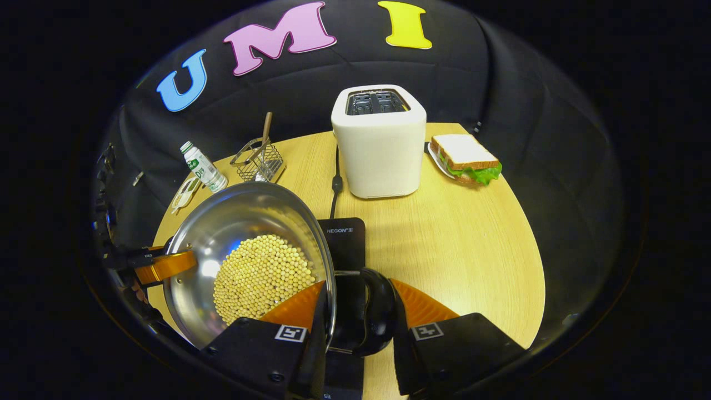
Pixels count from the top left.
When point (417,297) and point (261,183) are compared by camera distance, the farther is point (261,183).
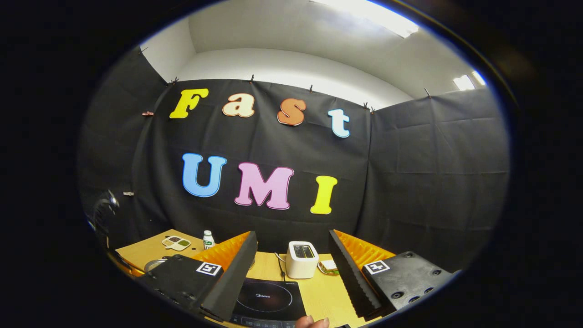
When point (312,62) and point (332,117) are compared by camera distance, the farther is point (312,62).
